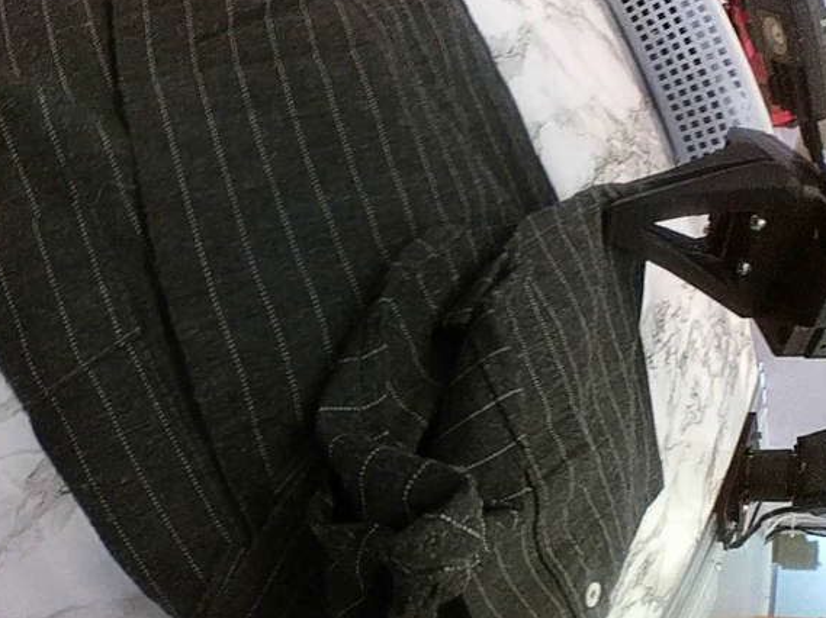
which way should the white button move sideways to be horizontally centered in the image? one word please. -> left
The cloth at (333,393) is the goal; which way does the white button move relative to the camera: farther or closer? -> closer
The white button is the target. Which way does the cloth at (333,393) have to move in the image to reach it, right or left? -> right
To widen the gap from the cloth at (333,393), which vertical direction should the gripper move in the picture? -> down
